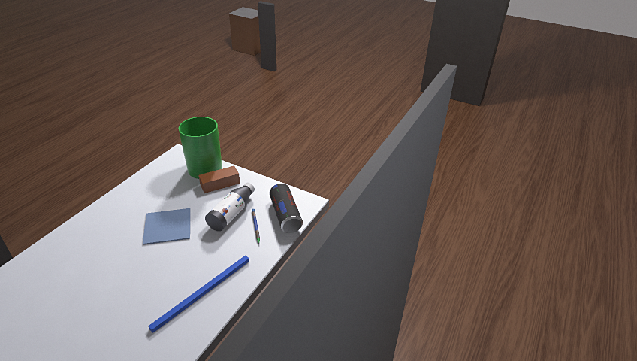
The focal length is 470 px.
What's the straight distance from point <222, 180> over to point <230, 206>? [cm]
13.3 cm

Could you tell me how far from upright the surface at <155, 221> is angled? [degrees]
90 deg

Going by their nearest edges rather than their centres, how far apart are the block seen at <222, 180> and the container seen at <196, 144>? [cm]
1.7 cm

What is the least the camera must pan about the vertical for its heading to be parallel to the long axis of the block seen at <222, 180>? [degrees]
62 deg

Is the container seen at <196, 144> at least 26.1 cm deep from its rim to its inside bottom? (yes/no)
no

